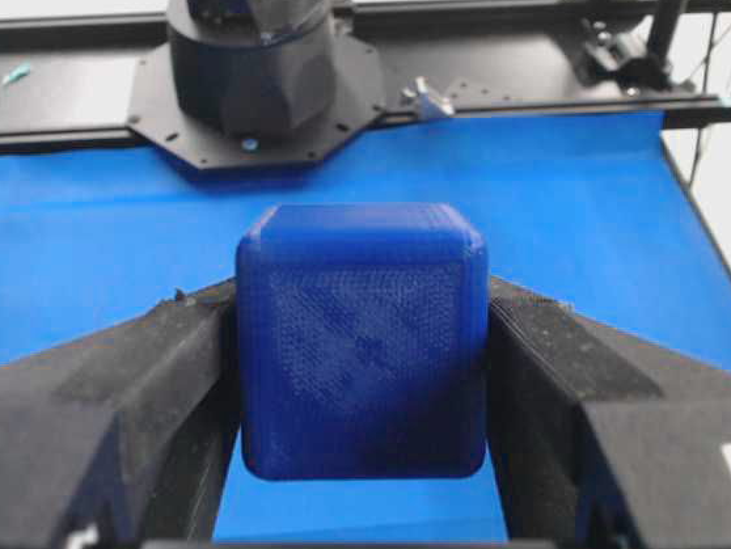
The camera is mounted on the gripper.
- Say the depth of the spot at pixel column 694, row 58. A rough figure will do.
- approximately 74 cm
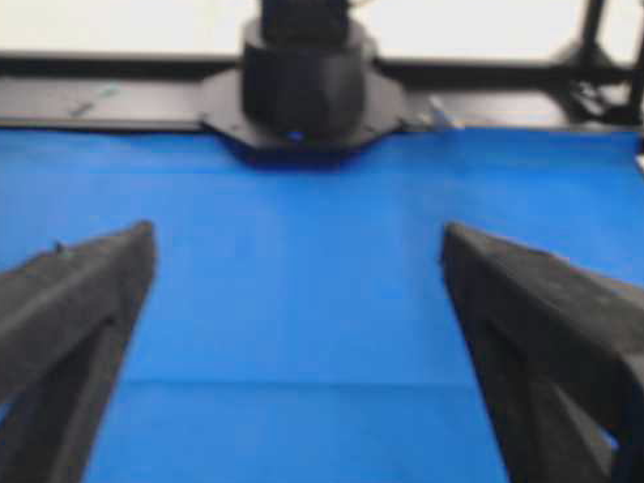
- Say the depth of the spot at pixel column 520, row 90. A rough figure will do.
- approximately 91 cm
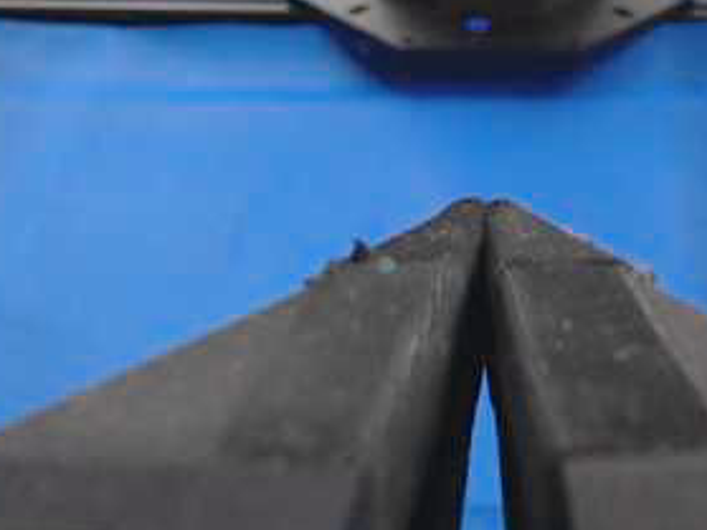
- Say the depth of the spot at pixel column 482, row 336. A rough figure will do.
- approximately 16 cm
